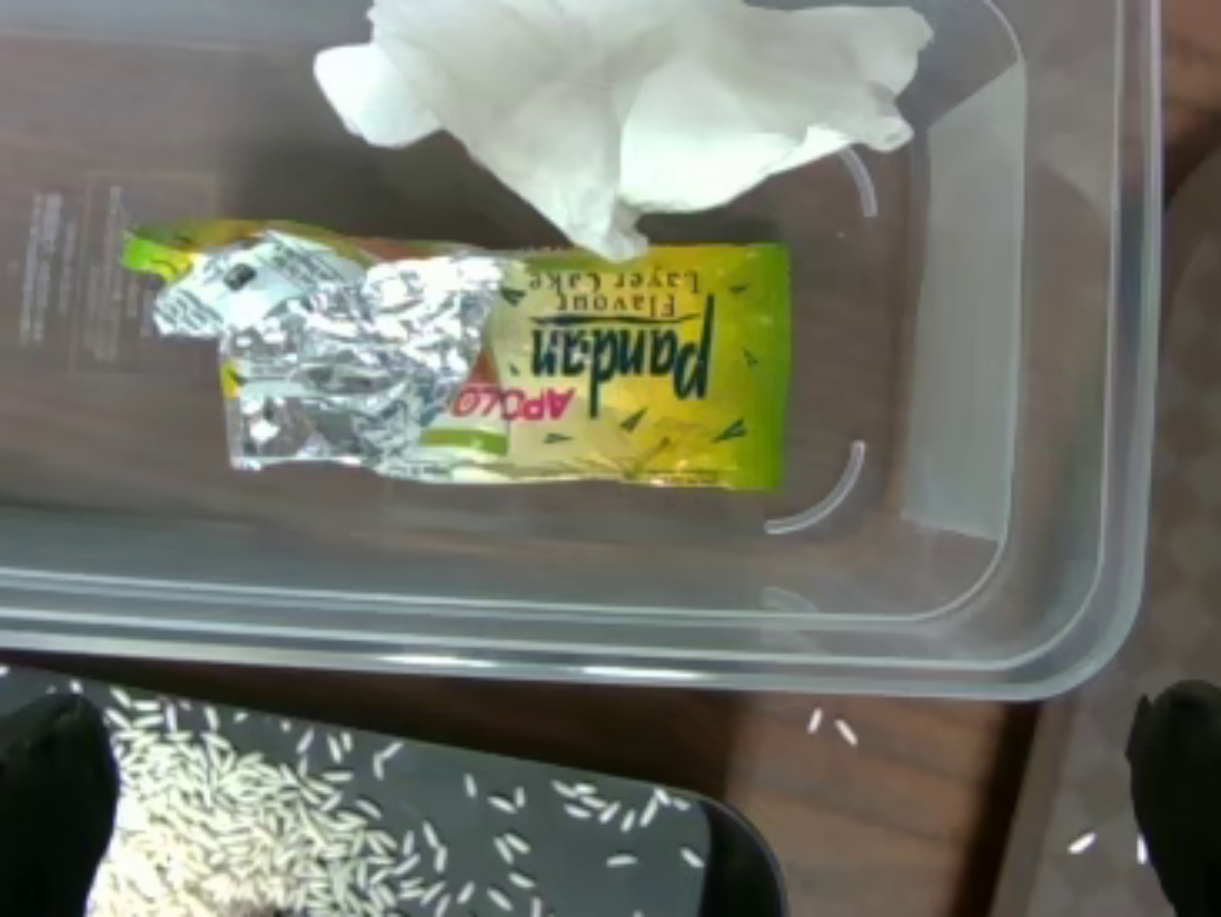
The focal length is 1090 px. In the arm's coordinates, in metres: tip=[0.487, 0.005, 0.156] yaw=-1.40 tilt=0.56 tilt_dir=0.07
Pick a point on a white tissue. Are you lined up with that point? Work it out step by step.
White tissue: pixel (635, 91)
Where the gripper would land: (591, 635)
Offset right in the picture ~ 0.010 m
Offset up in the picture ~ 0.097 m
Picture right, in the arm's axes = (cos(yaw), sin(yaw)) = (cos(-1.40), sin(-1.40)) = (0.170, -0.985)
Picture up, in the arm's axes = (-sin(yaw), cos(yaw)) = (0.985, 0.170)
Move = offset right * picture right + offset up * picture up = 0.010 * (0.170, -0.985) + 0.097 * (0.985, 0.170) = (0.097, 0.007) m
New position = tip + move = (0.487, 0.005) + (0.097, 0.007) = (0.584, 0.012) m
Distance to move = sqrt(0.097**2 + 0.007**2) = 0.097 m
Lined up (within 0.02 m)? 0.097 >= 0.02, so no
